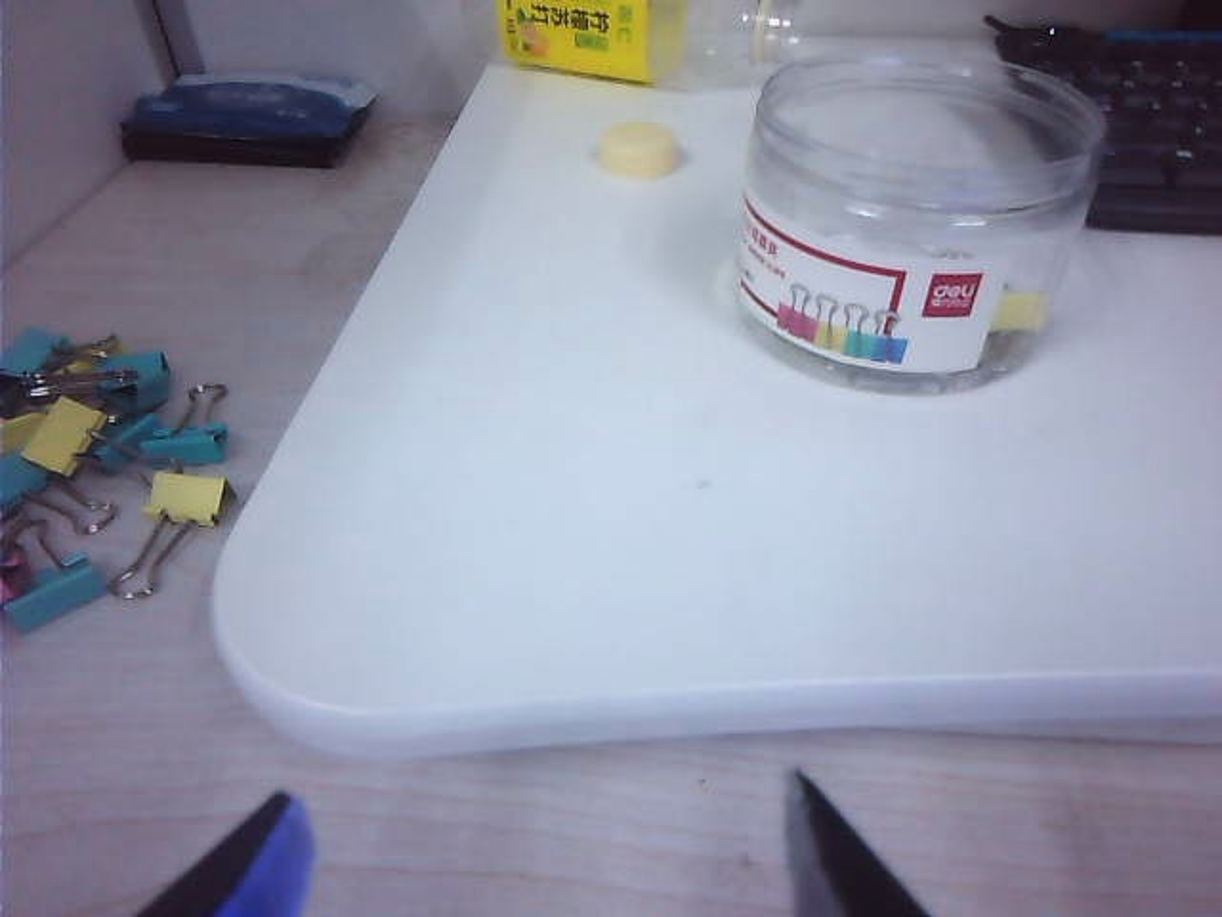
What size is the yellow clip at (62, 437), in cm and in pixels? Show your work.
Actual size ≈ 2.5 cm
Edge pixels: (45, 466), (82, 406)
Size in pixels = √((82 - 45)² + (466 - 406)²) = 70 px
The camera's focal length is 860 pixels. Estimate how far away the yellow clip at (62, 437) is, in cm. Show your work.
Depth = focal length · actual size / size in pixels = 860 · 2.5 / 70 = 30.7 cm
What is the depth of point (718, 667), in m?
0.187
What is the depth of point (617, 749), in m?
0.234
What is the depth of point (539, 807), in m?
0.223
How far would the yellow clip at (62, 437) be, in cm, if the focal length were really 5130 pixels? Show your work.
Depth = focal length · actual size / size in pixels = 5130 · 2.5 / 70 = 183.2 cm
